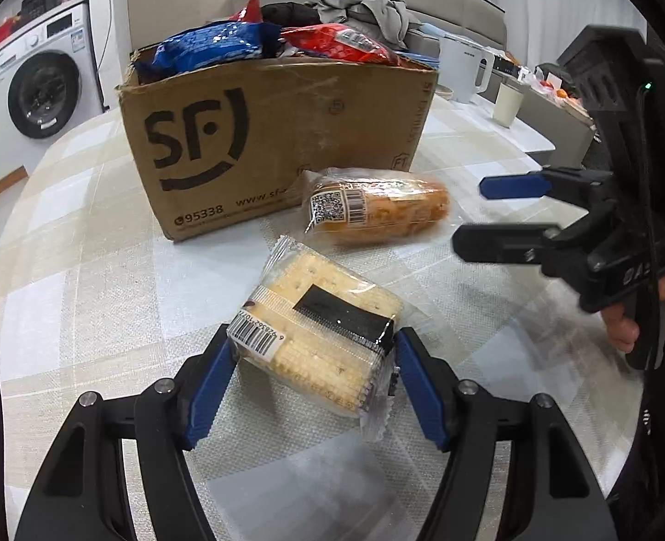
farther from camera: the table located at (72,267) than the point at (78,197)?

nope

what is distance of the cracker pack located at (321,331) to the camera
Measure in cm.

11.3cm

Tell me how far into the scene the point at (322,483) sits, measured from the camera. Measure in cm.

11.2cm

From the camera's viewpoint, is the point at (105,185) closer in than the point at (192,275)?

nope

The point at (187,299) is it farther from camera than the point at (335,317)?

yep

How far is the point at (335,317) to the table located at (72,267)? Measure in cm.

22.9cm

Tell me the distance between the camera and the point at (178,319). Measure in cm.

16.3cm

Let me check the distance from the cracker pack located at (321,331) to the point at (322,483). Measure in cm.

8.2cm

